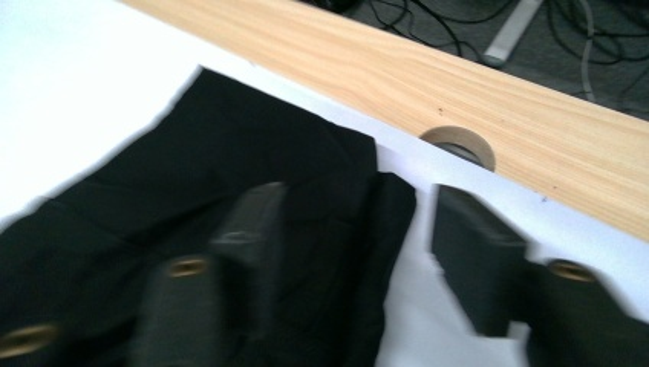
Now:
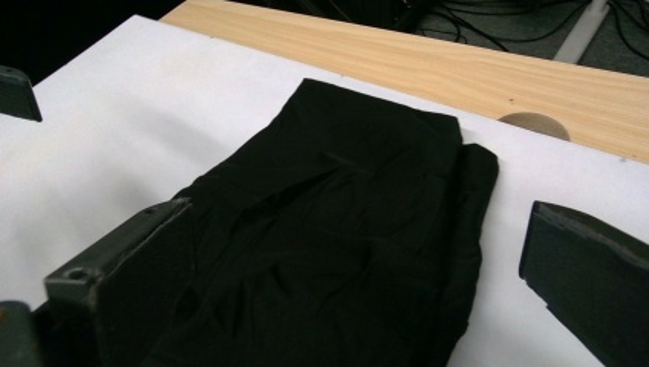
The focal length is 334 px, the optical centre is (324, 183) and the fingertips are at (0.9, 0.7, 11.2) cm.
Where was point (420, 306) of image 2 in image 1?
out of view
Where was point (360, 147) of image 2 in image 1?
[258, 168]
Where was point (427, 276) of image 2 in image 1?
[318, 360]
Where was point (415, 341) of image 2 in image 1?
out of view
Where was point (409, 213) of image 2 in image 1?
[302, 270]
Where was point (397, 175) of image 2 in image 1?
[295, 212]
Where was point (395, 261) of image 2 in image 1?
[277, 342]
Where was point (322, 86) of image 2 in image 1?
[224, 81]
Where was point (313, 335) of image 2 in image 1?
out of view
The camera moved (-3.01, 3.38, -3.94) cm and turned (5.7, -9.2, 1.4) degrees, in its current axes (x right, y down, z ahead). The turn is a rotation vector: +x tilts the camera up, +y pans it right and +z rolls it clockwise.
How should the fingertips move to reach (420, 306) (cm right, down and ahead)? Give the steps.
Same point in image 1: out of view, so can't triangulate
Depth by eye ≈ 14.7 cm
Right of the camera = (x - centre x) × depth / focal length = (420 - 324) × 14.7 / 334 = 4.2 cm
Down from the camera = (y - centre y) × depth / focal length = (306 - 183) × 14.7 / 334 = 5.4 cm
From the fingertips = (right, down, depth) - fingertips = (4.2, 5.4, 14.7) - (0.9, 0.7, 11.2) = (3.3, 4.7, 3.5) cm
Between the fingers? no
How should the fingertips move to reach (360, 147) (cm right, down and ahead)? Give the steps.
Same point in image 1: (258, 168)
Lens distortion: small
Without the rotation = (258, 168) rotated by (-5.7, 9.2, -1.4) degrees = (313, 202)
Disparity in y = 202 - 147 = 55 px
Pixels from centre = 202 - 183 = 19 px
Depth = (focal length × move down - pixels from centre × move ahead) / disparity = (334 × 3.38 - 19 × (-3.94)) / 55 = (1128.92 - (-74.86)) / 55 = 1203.78 / 55 = 21.9 cm
Right of the camera = (x - centre x) × depth / focal length = (360 - 324) × 21.9 / 334 = 2.4 cm
Down from the camera = (y - centre y) × depth / focal length = (147 - 183) × 21.9 / 334 = -2.4 cm
From the fingertips = (right, down, depth) - fingertips = (2.4, -2.4, 21.9) - (0.9, 0.7, 11.2) = (1.5, -3.1, 10.7) cm
Between the fingers? no
